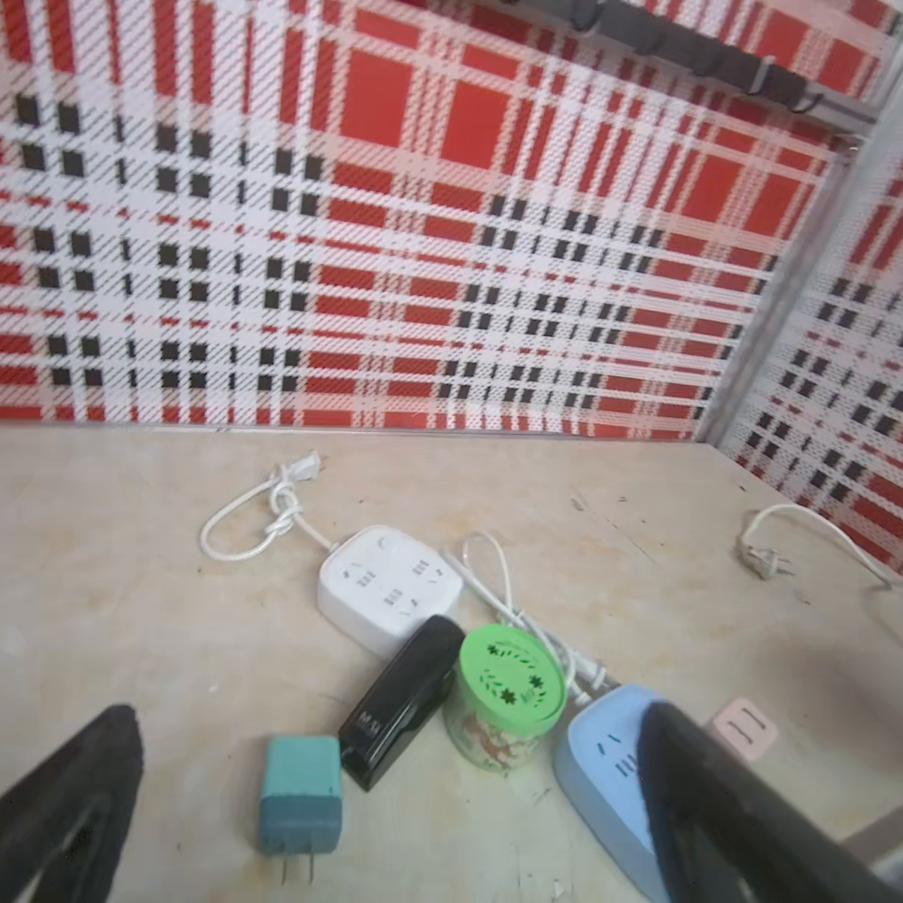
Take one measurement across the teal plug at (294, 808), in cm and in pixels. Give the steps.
Real size ≈ 4.1 cm
Endpoints: (259, 808), (341, 810)
Size in the image = sqrt((341 - 259)^2 + (810 - 808)^2) = 82 px
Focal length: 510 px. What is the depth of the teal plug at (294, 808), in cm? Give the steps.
Distance from the camera = focal length * real size / size in the image = 510 * 4.1 / 82 = 25.5 cm
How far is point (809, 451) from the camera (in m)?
0.765
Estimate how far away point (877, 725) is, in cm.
40.6
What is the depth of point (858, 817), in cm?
33.7
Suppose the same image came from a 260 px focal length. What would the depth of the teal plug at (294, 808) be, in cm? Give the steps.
Distance from the camera = focal length * real size / size in the image = 260 * 4.1 / 82 = 13.0 cm
